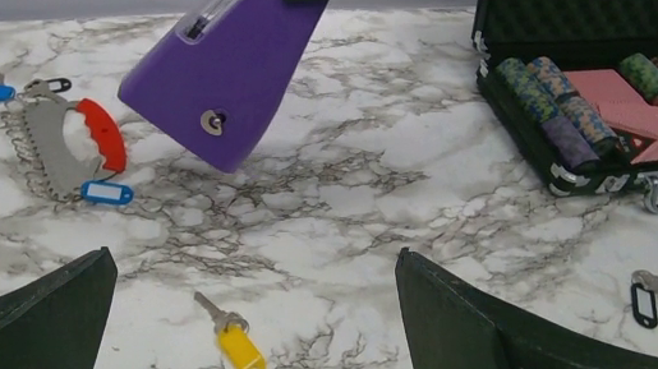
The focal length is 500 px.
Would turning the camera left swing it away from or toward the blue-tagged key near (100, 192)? Toward
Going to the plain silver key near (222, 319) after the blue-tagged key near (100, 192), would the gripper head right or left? Right
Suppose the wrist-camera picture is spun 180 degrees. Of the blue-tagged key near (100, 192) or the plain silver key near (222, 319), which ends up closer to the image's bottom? The blue-tagged key
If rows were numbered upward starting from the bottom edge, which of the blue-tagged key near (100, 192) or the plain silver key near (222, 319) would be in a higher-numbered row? The blue-tagged key
